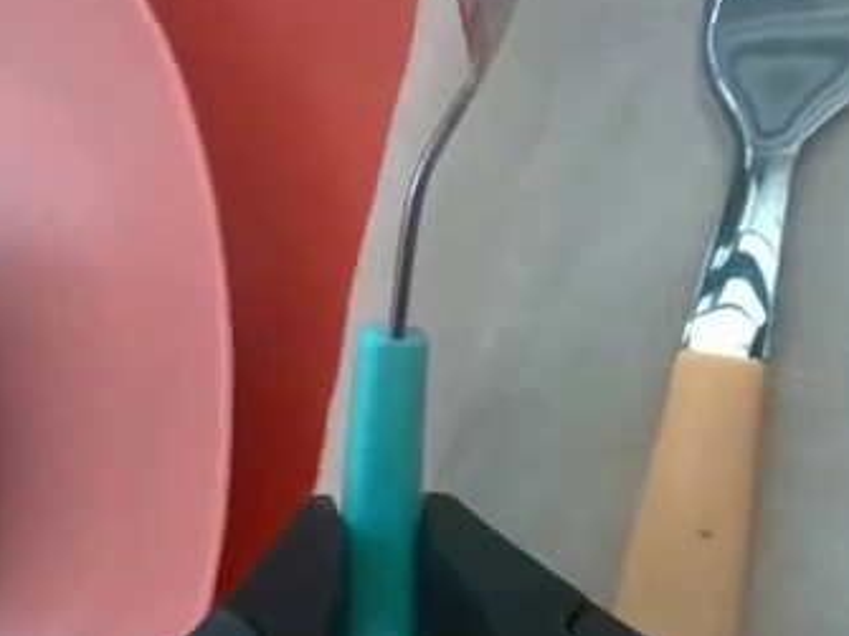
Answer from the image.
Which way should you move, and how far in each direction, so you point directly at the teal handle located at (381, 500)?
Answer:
Left by 0.2 cm, up by 0.9 cm
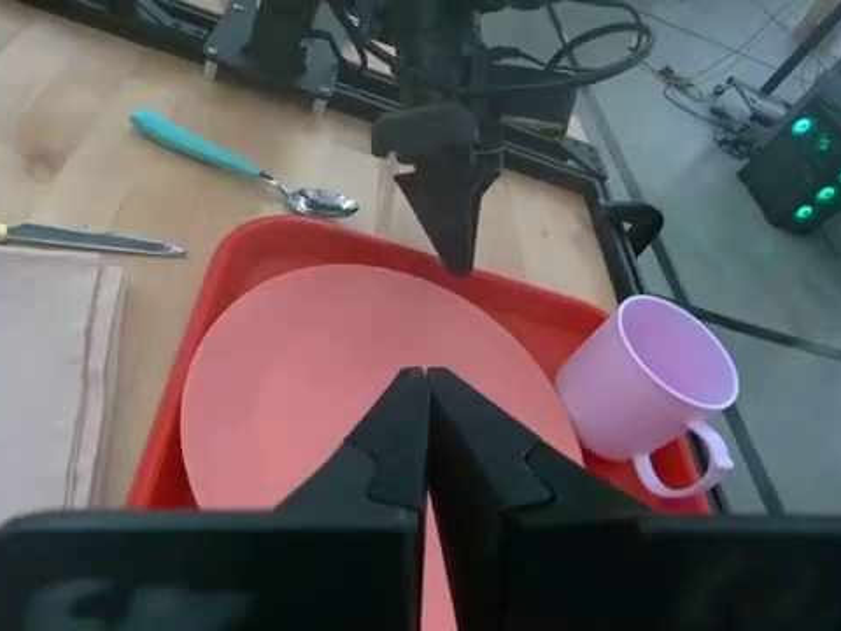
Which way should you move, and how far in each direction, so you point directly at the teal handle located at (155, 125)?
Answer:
Left by 18.1 cm, up by 3.7 cm
